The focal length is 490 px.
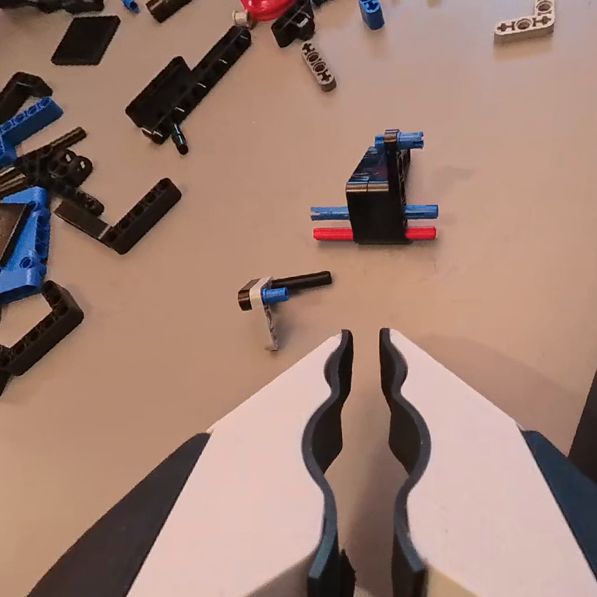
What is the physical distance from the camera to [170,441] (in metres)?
0.185

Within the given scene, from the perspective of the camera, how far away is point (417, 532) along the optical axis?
6.7cm

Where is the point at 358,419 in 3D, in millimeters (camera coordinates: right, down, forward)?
(21, 43, 161)

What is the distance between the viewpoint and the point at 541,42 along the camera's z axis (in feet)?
0.688

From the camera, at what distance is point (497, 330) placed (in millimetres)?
158

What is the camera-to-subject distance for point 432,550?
0.209 ft

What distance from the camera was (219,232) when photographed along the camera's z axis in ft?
0.740

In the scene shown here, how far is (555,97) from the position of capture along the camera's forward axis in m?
0.195

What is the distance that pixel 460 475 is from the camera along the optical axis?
78 millimetres

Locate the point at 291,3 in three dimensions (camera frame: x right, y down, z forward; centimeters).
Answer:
(0.1, -13.9, 27.6)

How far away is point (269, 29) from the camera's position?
27.7cm
